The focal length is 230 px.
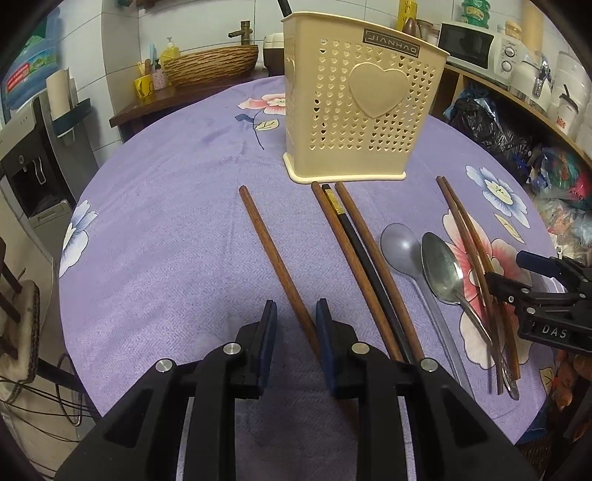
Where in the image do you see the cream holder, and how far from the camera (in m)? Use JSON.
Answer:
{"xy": [361, 98], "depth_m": 0.146}

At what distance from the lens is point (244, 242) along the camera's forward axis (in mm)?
160

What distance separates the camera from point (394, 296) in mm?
134

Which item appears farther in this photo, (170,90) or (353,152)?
(170,90)

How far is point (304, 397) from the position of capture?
98mm

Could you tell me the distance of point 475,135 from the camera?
0.513 meters

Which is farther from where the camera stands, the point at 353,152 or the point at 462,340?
the point at 353,152

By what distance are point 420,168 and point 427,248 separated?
0.534ft

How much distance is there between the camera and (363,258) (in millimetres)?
151

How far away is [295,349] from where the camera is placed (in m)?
0.115

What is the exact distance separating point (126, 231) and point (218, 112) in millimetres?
293

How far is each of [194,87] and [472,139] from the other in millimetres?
988

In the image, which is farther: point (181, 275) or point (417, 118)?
point (417, 118)

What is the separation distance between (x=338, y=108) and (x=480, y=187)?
25.6cm

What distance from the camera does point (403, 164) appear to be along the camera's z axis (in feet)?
0.696

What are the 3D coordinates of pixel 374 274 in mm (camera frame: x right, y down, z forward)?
(51, 17, 144)

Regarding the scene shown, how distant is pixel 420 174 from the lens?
9.38 inches

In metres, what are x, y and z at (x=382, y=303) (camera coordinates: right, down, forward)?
(0.054, 0.034, 0.132)
